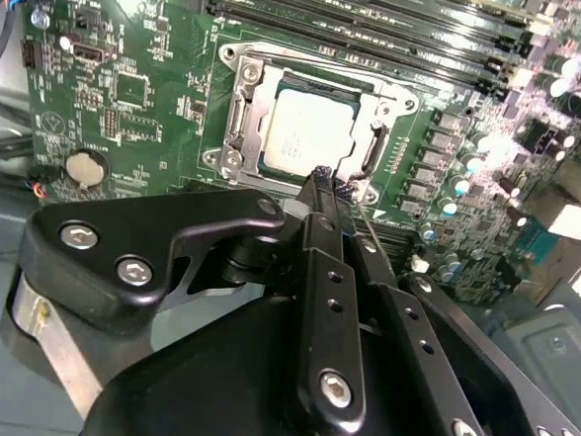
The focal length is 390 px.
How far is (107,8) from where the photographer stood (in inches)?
7.10

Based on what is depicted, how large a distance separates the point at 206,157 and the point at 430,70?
12.4 cm

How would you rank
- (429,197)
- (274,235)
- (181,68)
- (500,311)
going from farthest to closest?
(500,311) → (429,197) → (181,68) → (274,235)

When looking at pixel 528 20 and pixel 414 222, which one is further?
pixel 414 222

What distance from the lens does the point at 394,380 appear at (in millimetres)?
78

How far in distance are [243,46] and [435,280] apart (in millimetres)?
188

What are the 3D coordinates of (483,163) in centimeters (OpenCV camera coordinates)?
(10.8, -3.0, 21.8)

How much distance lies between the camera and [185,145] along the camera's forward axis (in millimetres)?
214

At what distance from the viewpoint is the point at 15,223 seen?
228 millimetres

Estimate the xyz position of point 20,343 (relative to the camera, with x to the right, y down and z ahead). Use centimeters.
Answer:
(-5.5, 2.5, 7.8)

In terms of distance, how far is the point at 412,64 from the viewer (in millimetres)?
191

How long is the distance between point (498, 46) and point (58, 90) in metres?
0.217

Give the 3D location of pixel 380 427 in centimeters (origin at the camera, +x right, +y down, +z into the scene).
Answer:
(1.6, 3.6, 6.7)

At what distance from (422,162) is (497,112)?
0.045m

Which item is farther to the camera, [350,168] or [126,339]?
[350,168]

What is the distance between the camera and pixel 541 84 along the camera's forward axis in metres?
0.196

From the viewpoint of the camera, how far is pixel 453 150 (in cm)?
21.4

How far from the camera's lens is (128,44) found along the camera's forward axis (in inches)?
7.41

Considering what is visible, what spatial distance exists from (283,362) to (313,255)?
0.104 feet

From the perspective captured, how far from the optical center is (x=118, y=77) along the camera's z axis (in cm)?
19.6

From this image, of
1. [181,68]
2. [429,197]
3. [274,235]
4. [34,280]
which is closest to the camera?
[34,280]

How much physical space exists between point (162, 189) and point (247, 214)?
0.461 feet

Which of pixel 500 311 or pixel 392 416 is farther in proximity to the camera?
pixel 500 311
